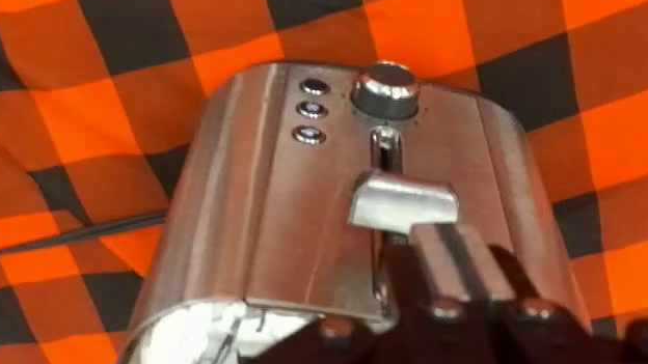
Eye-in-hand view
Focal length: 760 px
> Camera-to-surface at (135, 9) range? (Unit: centimeters) Tell me briefly.
Around 33.6 cm.
> If I'm looking through this camera, how far away is the round knob near (387, 91)? (Unit: centimeters) Tell me briefly.
Roughly 29.2 cm from the viewpoint.
> In this picture, how far from the camera is the surface at (379, 22)? (Unit: centimeters) Tell me briefly.
Looks like 33.2 cm.
> For this image, determine the depth of the surface at (367, 10). (Unit: centimeters) Tell me briefly.
Roughly 33.0 cm.
